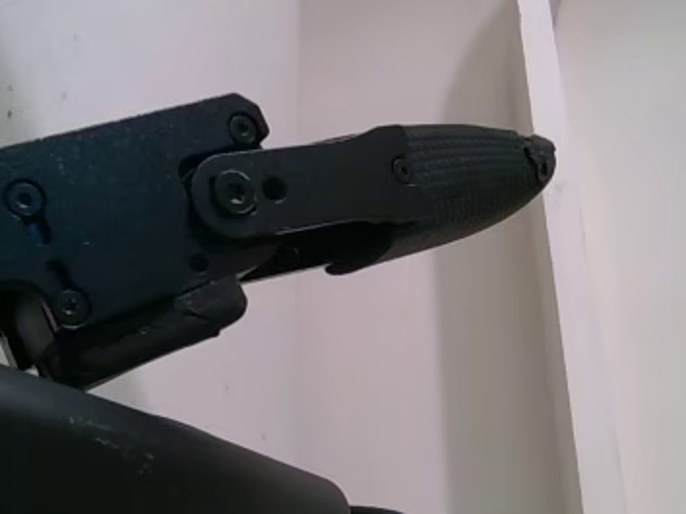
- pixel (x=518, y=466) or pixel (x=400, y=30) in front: pixel (x=518, y=466)
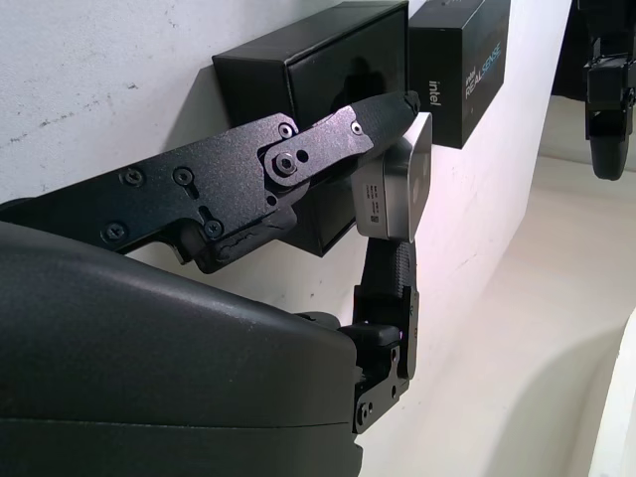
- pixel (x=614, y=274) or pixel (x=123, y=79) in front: pixel (x=123, y=79)
